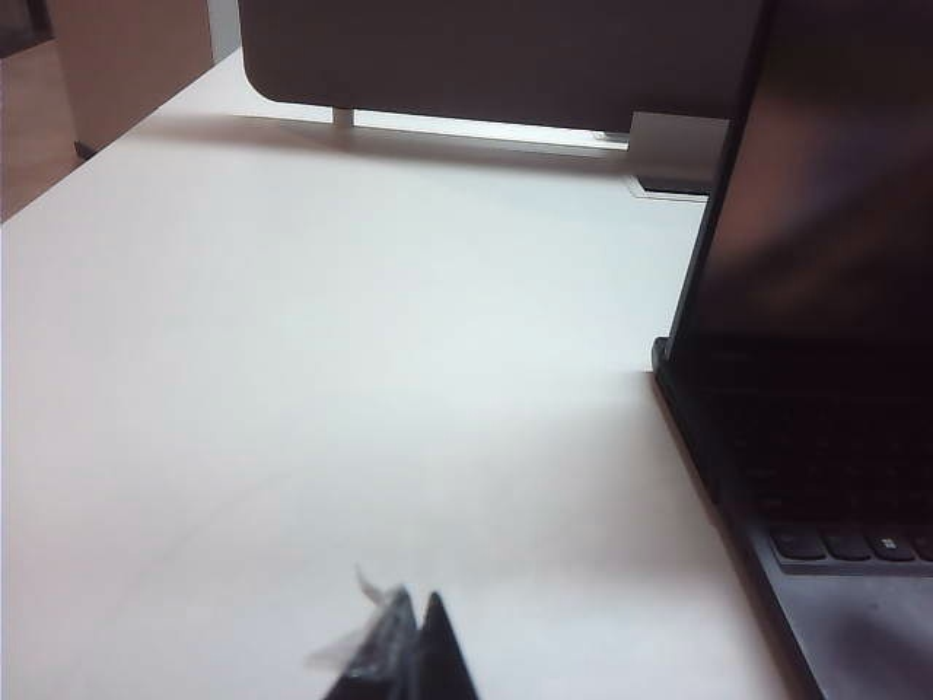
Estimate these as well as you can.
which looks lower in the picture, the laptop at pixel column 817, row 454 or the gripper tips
the gripper tips

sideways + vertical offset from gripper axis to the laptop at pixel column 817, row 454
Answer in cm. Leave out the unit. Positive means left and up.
[-16.8, -11.6]

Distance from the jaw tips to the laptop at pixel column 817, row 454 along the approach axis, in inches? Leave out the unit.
7.5

